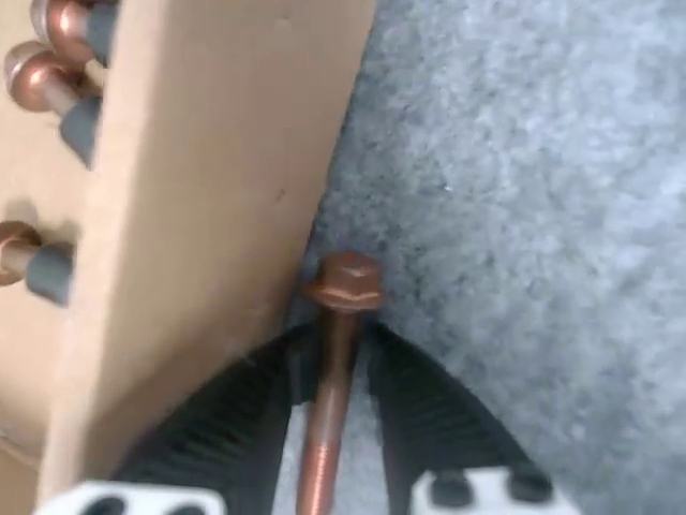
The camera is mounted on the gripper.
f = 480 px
Prompt: Which of these two is further from the camera: the copper bolt at (343, 283), the cardboard box at (203, 182)?
Response: copper bolt

Prompt: what depth is the spot at pixel (226, 178) at
Measure in cm. A rough figure will do. Digits only.
Response: 8

Prompt: Which one's further back, the spot at pixel (666, 46) or the spot at pixel (56, 225)?
Response: spot at pixel (56, 225)

Prompt: How far off is the spot at pixel (564, 317) from whoever took this picture, in cm? A rough figure will do. Digits only.
Response: 11

Prompt: Is the camera more than 24 centimeters away from the spot at pixel (611, 346)? (Y/N)
Response: N

Prompt: From where this photo was taken, how far away is the spot at pixel (581, 441), in cm? A rough figure will do. Digits only.
Response: 11

Prompt: What's the camera's distance to the spot at pixel (381, 240), in cm? A rough figure will do. Digits only.
Response: 12

